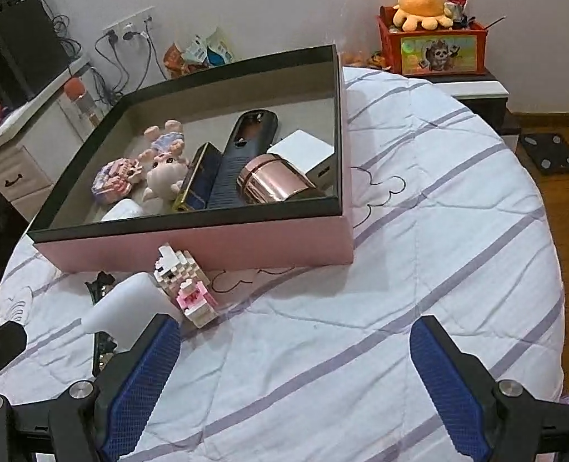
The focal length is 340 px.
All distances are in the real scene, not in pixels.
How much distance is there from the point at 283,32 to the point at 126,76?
0.664m

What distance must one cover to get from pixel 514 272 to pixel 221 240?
189mm

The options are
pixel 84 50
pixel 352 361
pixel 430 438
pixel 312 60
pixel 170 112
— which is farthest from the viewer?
pixel 84 50

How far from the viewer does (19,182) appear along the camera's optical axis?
0.938 meters

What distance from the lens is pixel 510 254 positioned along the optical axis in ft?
0.614

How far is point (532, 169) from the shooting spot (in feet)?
3.577

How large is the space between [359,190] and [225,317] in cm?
13.6

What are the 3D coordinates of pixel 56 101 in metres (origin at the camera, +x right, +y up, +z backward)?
(-0.829, 0.466, -0.980)

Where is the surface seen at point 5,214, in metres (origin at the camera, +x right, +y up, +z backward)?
(-1.665, 0.095, -1.539)

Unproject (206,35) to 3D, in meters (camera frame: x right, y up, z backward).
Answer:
(-0.287, 0.712, -1.086)

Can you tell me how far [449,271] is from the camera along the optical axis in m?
0.194

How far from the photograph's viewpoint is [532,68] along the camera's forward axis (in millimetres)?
1026

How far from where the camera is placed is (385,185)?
0.254m

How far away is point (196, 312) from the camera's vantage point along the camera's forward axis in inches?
7.81

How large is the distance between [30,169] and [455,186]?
1.195 metres

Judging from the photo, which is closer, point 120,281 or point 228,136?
point 120,281

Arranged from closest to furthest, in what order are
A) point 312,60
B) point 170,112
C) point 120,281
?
point 120,281
point 312,60
point 170,112

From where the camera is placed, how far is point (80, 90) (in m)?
0.968

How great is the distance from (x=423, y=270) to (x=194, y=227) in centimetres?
14.6

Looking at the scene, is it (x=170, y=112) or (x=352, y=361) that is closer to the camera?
(x=352, y=361)

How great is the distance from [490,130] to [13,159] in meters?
1.253

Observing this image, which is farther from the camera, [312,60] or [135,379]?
[312,60]

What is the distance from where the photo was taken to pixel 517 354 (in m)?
0.149
